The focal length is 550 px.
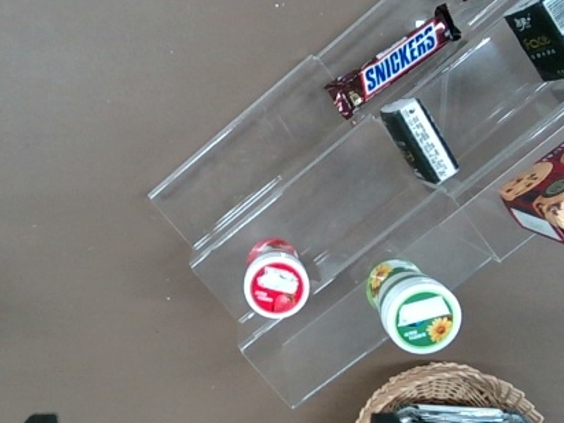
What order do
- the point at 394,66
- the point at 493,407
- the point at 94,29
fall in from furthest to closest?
the point at 493,407
the point at 94,29
the point at 394,66

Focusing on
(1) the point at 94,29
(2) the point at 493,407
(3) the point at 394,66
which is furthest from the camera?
(2) the point at 493,407

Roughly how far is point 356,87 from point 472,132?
6.44 inches

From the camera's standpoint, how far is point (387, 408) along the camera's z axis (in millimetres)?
612

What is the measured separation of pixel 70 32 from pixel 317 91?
0.262 meters

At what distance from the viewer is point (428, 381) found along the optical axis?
2.024ft

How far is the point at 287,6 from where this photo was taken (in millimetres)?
569

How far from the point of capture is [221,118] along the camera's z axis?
0.582 metres

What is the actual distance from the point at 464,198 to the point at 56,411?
1.674 feet

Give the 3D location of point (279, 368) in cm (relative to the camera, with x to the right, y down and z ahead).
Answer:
(-0.3, 16.3, 56.0)

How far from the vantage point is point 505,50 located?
58.3 cm

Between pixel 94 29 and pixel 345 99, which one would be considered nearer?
pixel 345 99

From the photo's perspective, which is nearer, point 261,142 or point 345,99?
point 345,99

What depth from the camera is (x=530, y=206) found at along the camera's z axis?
40.3 cm

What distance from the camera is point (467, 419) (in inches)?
23.37

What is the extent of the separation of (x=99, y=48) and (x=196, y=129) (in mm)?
129

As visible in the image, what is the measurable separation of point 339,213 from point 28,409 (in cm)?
43.0

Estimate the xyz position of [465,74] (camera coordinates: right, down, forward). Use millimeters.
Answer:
(190, -141, 582)

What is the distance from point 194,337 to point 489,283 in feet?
1.124

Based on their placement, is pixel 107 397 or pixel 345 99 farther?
pixel 107 397

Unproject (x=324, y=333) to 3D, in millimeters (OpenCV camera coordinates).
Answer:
(43, 124, 555)

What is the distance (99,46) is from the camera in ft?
1.847

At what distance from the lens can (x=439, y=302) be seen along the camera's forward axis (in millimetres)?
367
